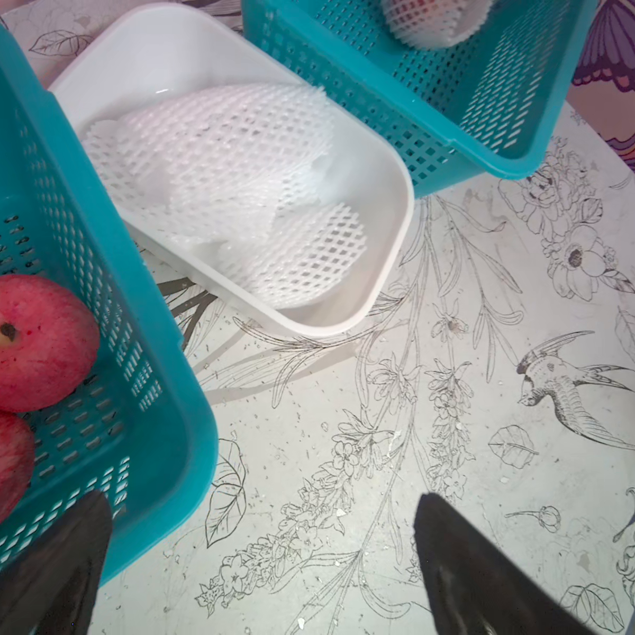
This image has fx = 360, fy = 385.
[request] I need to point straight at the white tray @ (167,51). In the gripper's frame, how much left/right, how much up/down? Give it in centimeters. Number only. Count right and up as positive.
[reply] [-7.6, 13.2]
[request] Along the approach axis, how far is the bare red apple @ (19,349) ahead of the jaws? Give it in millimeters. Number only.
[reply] 87
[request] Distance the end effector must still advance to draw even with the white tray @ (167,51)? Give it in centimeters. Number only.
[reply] 27.3
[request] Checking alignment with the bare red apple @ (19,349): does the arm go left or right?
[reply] left
